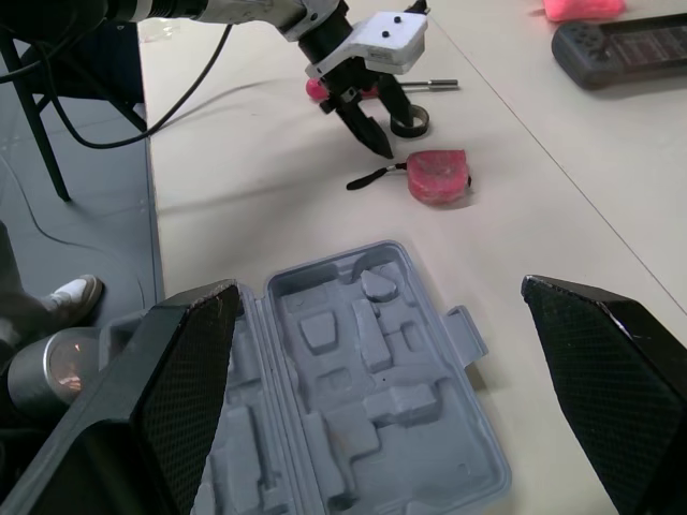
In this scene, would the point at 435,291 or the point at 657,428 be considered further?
the point at 435,291

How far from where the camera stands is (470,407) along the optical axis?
0.28 metres

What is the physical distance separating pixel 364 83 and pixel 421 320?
8.36 inches

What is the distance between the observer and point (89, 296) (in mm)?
1110

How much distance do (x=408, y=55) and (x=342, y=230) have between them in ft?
0.50

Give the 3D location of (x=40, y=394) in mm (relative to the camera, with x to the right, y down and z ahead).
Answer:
(-268, 122, 367)

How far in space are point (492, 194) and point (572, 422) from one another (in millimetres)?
338

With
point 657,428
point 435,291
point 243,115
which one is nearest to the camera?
point 657,428

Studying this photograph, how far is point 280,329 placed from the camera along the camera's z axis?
1.045 feet

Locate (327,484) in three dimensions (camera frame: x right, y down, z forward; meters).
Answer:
(-0.010, 0.140, 0.256)

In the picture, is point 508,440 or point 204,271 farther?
point 204,271

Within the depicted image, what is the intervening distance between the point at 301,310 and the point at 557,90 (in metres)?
0.39

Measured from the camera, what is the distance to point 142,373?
61mm

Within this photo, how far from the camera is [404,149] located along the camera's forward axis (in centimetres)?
43.4

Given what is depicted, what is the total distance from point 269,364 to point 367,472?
0.319ft

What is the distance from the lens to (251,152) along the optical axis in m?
0.44

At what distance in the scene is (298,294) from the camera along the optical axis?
34.1cm

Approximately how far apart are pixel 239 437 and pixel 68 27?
0.888 feet

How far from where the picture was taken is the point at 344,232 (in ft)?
1.25

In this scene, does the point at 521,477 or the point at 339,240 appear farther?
the point at 339,240

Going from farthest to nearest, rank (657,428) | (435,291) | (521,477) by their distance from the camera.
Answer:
(435,291) > (521,477) > (657,428)

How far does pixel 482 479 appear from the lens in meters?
0.26

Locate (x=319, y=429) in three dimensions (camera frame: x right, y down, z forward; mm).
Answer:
(-17, 113, 274)
